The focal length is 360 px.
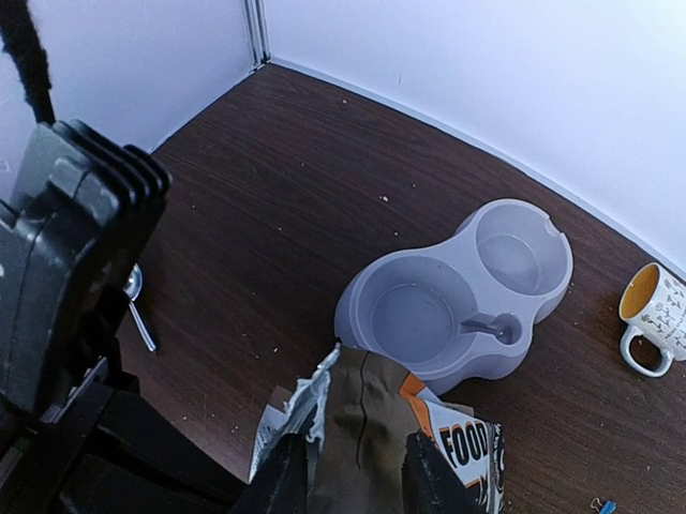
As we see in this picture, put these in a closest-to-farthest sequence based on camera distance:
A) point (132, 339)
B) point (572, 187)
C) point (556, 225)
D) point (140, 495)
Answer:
point (140, 495), point (132, 339), point (556, 225), point (572, 187)

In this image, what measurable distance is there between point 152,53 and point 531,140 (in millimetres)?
613

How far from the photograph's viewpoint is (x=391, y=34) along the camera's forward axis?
1.623 feet

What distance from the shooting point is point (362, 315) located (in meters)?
0.360

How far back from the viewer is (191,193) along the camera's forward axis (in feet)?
1.554

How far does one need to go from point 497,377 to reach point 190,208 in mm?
437

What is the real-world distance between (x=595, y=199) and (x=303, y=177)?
1.499 feet

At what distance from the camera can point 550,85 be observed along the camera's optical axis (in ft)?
1.339

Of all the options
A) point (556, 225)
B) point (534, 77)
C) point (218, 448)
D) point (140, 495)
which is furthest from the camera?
point (556, 225)

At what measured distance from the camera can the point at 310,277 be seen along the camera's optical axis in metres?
0.416

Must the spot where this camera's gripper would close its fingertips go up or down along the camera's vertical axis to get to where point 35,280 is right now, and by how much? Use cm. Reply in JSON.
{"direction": "up", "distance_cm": 5.1}

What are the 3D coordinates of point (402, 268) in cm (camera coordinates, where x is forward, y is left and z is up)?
(38.5, -5.8, -1.5)

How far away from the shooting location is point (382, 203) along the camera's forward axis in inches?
18.47

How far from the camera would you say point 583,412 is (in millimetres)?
337

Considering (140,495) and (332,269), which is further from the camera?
(332,269)

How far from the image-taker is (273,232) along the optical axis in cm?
44.5

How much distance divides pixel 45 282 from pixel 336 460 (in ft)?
0.293

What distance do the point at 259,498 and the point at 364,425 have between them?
5.1 cm

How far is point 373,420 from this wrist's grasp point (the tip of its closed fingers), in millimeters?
18

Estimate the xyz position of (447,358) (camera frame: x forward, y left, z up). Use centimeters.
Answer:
(34.2, -9.8, -10.3)

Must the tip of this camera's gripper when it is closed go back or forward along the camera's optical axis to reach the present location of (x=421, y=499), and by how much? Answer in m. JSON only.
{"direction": "back", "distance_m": 0.026}

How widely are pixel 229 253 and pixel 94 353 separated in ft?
1.239

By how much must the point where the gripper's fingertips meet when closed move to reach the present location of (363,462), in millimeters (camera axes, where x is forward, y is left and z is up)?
(8, -3, -10)

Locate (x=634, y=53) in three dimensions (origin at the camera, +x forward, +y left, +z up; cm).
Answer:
(30.0, -34.8, 24.6)

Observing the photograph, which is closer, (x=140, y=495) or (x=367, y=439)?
(x=140, y=495)

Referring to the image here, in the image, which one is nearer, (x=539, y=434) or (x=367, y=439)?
(x=367, y=439)

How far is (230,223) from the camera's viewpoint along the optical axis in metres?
0.450
